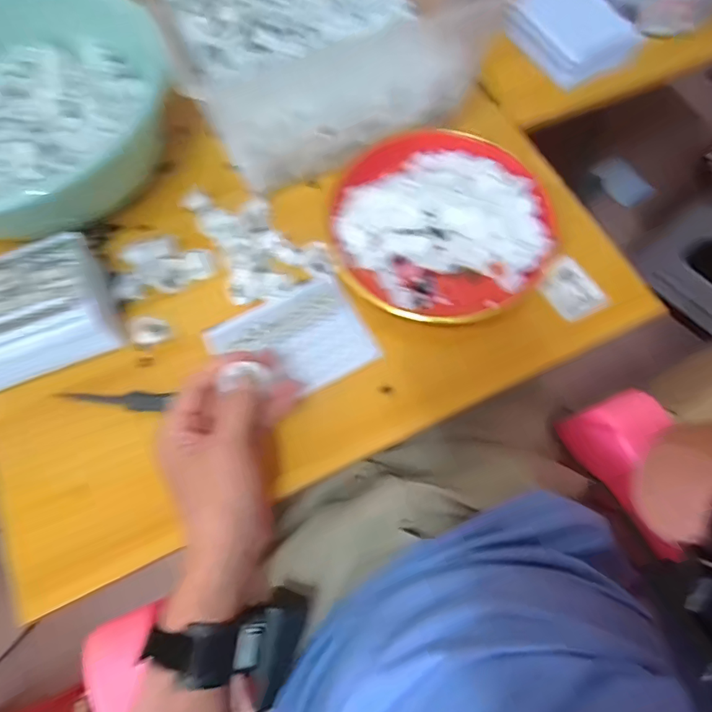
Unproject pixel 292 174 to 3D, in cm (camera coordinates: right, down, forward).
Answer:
(-6.2, -17.7, 45.6)

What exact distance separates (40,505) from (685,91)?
63.26 inches

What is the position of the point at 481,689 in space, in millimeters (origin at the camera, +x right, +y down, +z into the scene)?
(71, 188, 253)

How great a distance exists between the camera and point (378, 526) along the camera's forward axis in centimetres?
37.3

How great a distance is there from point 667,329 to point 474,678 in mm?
854

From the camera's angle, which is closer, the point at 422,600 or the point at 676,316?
the point at 422,600

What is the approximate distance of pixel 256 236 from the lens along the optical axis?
43.9 cm

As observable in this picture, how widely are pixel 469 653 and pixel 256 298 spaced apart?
322mm

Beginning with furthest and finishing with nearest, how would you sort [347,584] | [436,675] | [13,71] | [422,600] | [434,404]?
[13,71]
[434,404]
[347,584]
[422,600]
[436,675]

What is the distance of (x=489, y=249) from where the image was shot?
439 millimetres

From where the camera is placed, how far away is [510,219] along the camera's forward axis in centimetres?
44.2

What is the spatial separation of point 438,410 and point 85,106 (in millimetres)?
446

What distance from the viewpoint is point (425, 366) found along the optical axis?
1.345ft

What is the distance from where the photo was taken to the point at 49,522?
0.384 meters

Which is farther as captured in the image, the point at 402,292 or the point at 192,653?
the point at 402,292

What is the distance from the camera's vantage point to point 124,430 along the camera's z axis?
45.6 cm

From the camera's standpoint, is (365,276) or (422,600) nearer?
(422,600)

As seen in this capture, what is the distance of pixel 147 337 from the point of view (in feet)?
1.343

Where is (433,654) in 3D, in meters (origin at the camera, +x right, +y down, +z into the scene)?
(0.048, 0.184, 0.277)

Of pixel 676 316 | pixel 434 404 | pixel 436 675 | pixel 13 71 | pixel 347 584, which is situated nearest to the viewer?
pixel 436 675

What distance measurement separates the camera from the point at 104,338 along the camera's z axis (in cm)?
38.8

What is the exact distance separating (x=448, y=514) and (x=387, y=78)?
0.419 meters

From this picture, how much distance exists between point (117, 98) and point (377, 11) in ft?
0.936
